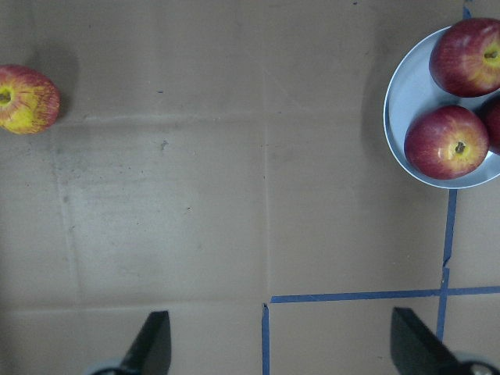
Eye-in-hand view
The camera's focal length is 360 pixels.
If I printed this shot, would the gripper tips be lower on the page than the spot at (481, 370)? No.
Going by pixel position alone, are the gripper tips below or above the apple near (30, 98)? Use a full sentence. In the 2D image, the gripper tips are below the apple near (30, 98).
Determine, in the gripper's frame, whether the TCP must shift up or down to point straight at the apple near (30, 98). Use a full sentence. In the end effector's frame, pointing straight at the apple near (30, 98) requires the gripper to move up.
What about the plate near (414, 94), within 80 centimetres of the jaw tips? yes
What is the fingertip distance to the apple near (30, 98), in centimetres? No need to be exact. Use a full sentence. Distance from the claw tips to the apple near (30, 98) is estimated at 34 centimetres.
